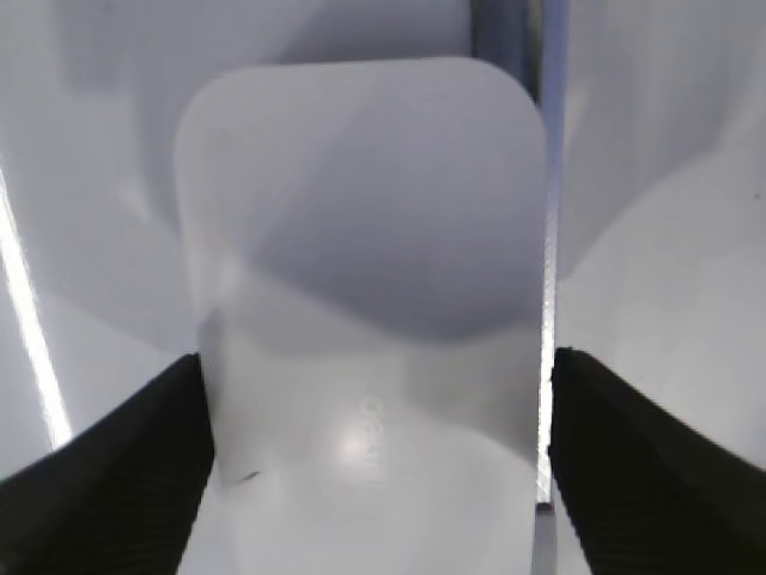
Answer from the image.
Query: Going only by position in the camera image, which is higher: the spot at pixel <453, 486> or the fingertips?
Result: the fingertips
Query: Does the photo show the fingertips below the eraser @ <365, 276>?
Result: yes
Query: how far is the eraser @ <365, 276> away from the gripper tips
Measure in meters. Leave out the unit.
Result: 0.030
